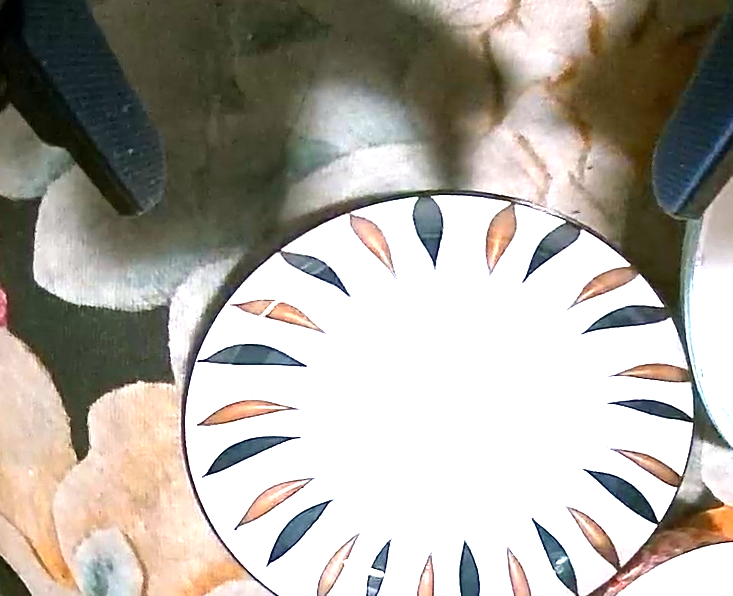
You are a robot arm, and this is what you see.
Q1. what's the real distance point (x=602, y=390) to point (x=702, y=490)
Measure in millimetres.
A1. 90 mm

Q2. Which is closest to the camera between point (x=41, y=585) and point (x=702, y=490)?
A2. point (x=702, y=490)

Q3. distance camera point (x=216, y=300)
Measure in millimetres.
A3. 230 mm

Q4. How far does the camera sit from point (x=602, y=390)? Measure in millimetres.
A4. 222 mm

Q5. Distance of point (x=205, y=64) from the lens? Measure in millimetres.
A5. 204 mm

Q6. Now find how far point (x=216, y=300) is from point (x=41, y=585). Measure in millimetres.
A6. 228 mm

